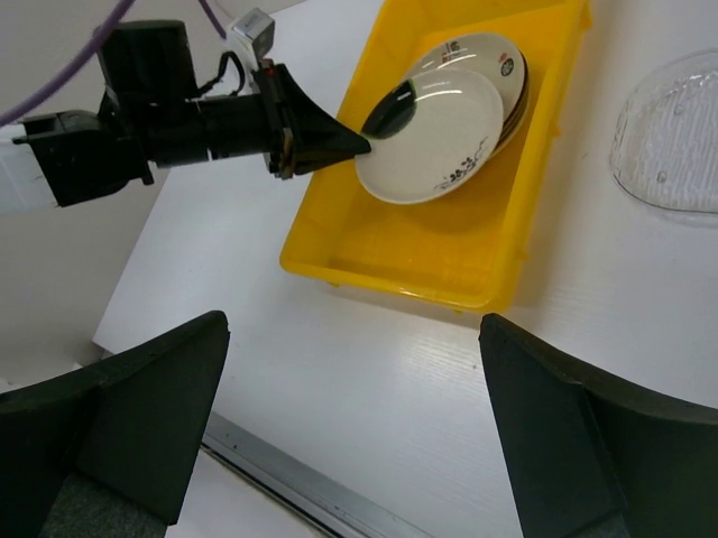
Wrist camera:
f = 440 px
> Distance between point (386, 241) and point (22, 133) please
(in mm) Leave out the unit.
325
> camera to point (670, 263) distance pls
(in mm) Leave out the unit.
318
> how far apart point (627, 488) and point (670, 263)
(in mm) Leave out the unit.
315
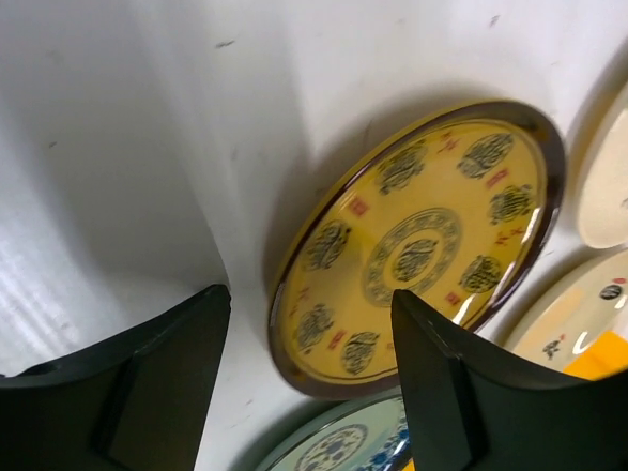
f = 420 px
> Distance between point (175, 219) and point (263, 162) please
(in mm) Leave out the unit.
32
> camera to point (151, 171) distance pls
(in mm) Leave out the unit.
116
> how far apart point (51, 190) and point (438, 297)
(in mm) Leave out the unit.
178
